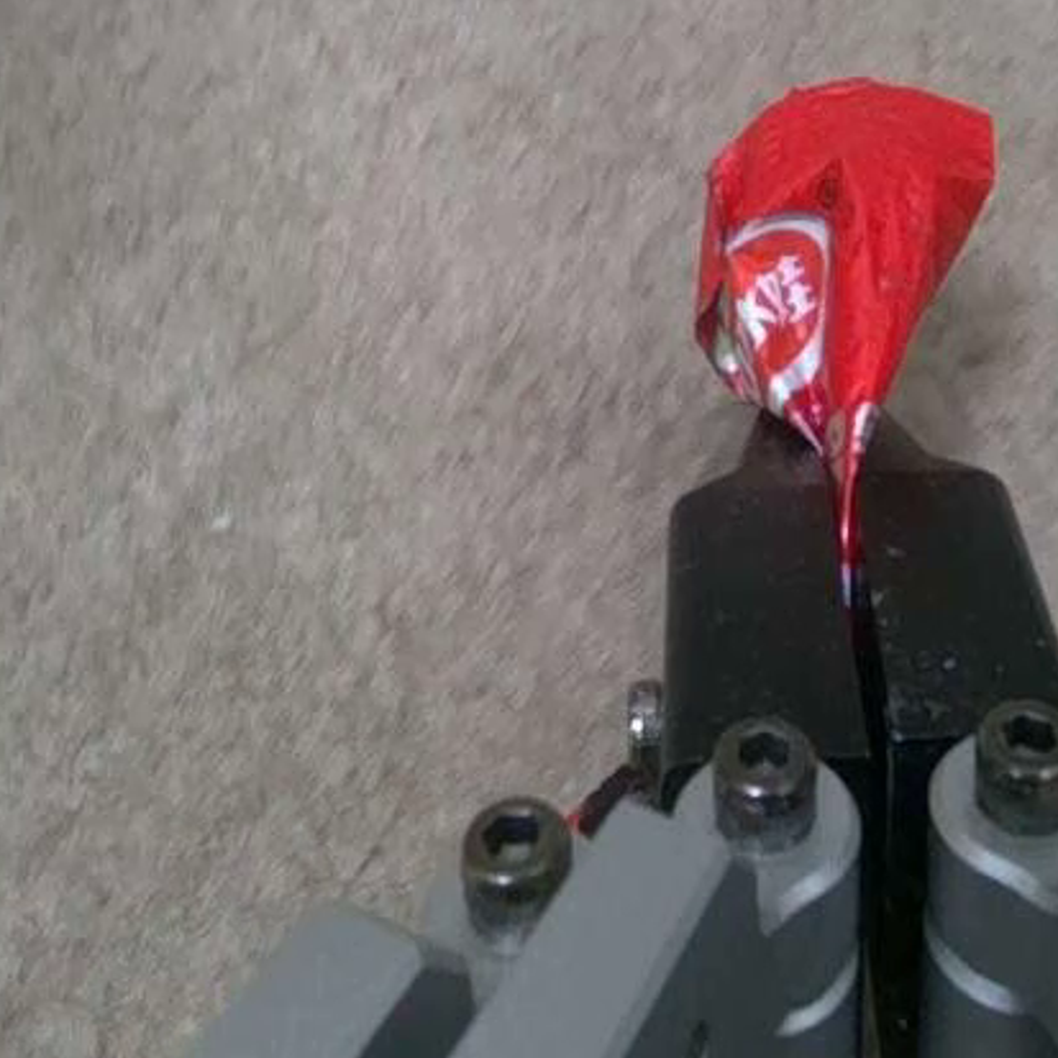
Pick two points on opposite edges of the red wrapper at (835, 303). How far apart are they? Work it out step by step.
Actual size ~ 2.4 cm
Edges: (701, 252), (914, 333)
Size in the image = sqrt((914 - 701)**2 + (333 - 252)**2) = 228 px
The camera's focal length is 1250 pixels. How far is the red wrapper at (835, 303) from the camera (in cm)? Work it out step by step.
Depth = focal length * actual size / size in the image = 1250 * 2.4 / 228 = 13.2 cm
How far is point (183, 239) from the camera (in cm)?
15.2
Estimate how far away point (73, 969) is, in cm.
11.9
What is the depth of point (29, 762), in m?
0.13
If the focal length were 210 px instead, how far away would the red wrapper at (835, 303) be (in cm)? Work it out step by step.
Depth = focal length * actual size / size in the image = 210 * 2.4 / 228 = 2.2 cm
